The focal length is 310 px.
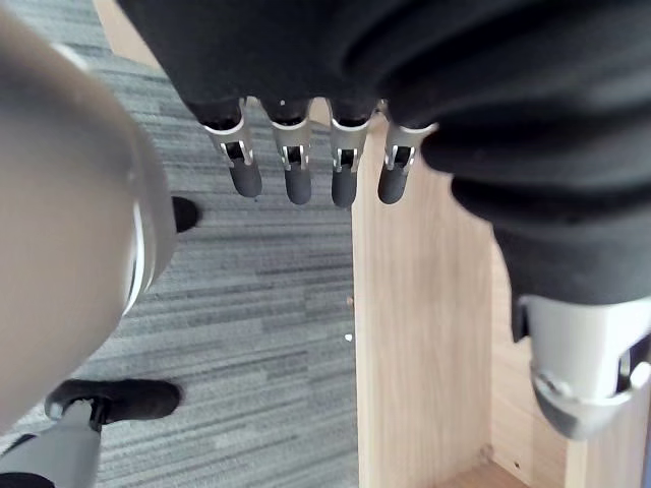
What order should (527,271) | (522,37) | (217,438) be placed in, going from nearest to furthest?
(522,37) → (527,271) → (217,438)

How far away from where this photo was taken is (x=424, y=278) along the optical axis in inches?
26.96

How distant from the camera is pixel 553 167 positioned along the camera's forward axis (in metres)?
0.05

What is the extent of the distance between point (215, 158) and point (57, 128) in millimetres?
491

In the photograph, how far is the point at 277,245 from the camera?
0.62 metres

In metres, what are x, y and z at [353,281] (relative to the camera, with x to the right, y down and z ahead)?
(0.041, 0.063, 0.690)

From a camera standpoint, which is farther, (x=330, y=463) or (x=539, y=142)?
(x=330, y=463)

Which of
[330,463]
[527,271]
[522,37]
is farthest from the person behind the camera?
[330,463]

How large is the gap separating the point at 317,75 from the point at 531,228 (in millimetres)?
51

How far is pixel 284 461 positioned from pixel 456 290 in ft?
1.72

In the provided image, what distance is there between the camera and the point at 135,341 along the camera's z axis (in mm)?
525

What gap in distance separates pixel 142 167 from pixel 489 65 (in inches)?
6.98

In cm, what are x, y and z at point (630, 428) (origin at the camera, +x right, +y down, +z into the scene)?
(29.4, 17.5, 30.4)

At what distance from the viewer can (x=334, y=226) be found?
66.6 centimetres

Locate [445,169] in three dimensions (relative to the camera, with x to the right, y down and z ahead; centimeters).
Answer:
(2.4, -1.8, 6.7)

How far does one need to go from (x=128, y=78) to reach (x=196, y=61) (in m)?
0.60

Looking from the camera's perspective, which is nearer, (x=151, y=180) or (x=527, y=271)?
(x=527, y=271)

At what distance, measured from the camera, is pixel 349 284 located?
68.6 cm

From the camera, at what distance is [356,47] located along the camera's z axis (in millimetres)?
53

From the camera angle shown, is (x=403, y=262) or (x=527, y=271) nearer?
(x=527, y=271)

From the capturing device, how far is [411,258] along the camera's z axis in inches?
26.36

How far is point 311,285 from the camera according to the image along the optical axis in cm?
65.0

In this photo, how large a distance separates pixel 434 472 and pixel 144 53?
985 mm
